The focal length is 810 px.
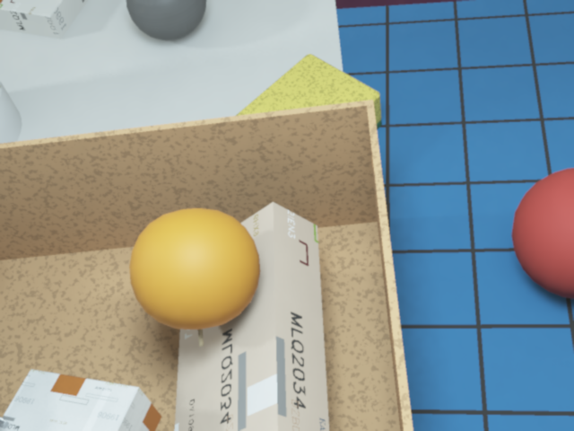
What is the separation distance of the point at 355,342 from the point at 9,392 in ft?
0.736

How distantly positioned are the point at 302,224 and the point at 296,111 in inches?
2.68

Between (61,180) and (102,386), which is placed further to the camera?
(61,180)

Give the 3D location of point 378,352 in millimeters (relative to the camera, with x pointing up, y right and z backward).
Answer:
(-84, 56, -500)

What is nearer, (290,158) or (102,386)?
(102,386)

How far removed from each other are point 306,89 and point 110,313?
0.695 feet

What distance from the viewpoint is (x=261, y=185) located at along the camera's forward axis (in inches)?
20.43

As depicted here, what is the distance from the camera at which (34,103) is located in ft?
2.217

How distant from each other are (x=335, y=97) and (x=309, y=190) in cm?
9.3

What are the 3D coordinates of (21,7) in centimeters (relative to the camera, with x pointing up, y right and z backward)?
(18.2, -23.2, -70.9)

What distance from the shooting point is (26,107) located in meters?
0.675

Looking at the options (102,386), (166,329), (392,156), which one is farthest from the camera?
(392,156)

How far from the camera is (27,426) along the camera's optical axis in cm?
42.3

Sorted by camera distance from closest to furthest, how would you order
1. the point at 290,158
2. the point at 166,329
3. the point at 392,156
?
the point at 290,158, the point at 166,329, the point at 392,156

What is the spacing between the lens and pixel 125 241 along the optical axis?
0.567m

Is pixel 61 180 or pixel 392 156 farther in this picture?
pixel 392 156

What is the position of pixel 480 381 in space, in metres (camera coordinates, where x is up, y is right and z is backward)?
(-0.099, 0.115, -0.484)

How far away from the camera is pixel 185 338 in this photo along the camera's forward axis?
0.488m

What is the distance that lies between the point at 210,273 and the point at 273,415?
77 millimetres

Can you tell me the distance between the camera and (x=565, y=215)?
0.458m

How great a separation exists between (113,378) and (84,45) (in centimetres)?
32.5

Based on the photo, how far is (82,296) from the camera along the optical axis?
55.5 centimetres

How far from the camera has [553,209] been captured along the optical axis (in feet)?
1.521
